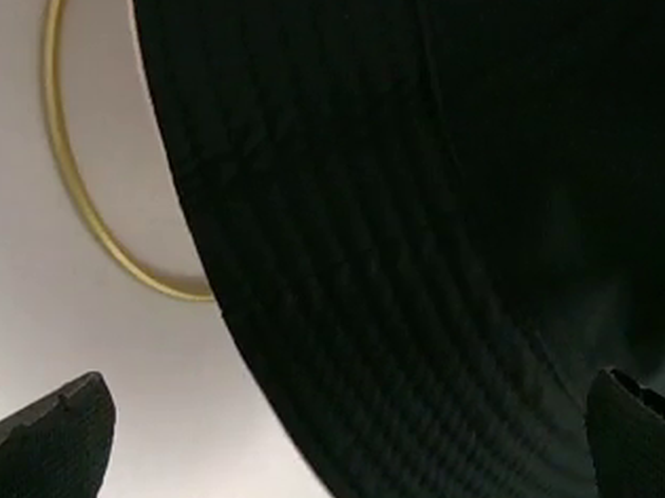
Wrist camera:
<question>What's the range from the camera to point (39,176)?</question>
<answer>0.235 meters</answer>
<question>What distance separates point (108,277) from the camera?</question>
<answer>0.259 meters</answer>
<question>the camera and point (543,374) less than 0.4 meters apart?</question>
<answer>yes</answer>
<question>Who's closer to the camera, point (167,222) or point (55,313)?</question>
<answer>point (55,313)</answer>
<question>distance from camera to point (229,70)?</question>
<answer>0.150 meters</answer>
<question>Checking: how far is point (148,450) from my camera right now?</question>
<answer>0.276 meters</answer>
